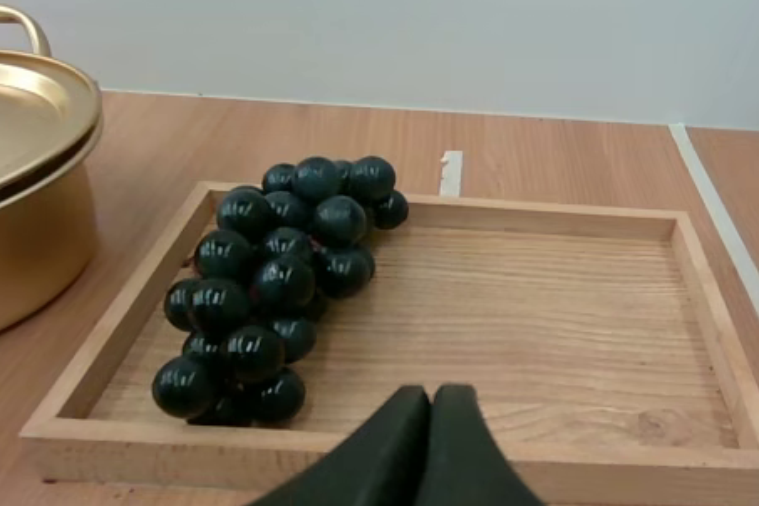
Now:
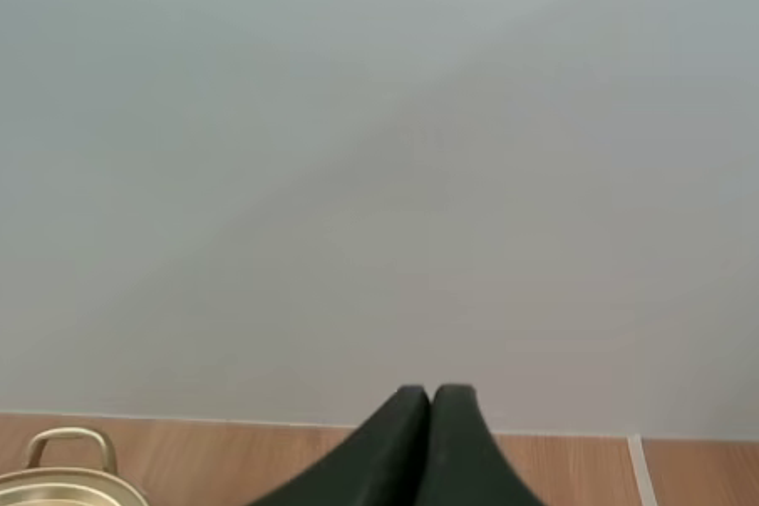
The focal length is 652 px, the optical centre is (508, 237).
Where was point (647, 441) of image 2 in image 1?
[692, 129]
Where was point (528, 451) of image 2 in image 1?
[555, 133]
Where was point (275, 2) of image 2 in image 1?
out of view
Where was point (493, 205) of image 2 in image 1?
out of view
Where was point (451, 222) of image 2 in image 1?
out of view
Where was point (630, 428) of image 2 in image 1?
[670, 117]
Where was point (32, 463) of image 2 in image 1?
out of view
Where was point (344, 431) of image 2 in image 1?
[337, 109]
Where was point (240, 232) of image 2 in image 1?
out of view
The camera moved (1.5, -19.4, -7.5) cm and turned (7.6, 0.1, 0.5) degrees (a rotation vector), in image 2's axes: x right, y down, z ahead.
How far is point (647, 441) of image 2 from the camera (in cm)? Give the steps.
In image 1: (692, 129)
Lens distortion: small
Without the rotation = (692, 129) rotated by (-7.6, -0.1, -0.5) degrees = (688, 215)
Shift in y = 215 − 441 = -226 px
Pixels from centre = 215 − 237 = -22 px
Depth = (focal length × move down − pixels from centre × move ahead) ÷ shift = (652 × (-19.4) − (-22) × (-7.5)) ÷ (-226) = (-12648.8 − 165) ÷ (-226) = -12813.8 ÷ (-226) = 56.7 cm
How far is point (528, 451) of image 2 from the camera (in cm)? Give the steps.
In image 1: (555, 133)
Lens distortion: small
Without the rotation = (555, 133) rotated by (-7.6, -0.1, -0.5) degrees = (553, 220)
Shift in y = 220 − 451 = -231 px
Pixels from centre = 220 − 237 = -17 px
Depth = (focal length × move down − pixels from centre × move ahead) ÷ shift = (652 × (-19.4) − (-17) × (-7.5)) ÷ (-231) = (-12648.8 − 127.5) ÷ (-231) = -12776.3 ÷ (-231) = 55.3 cm
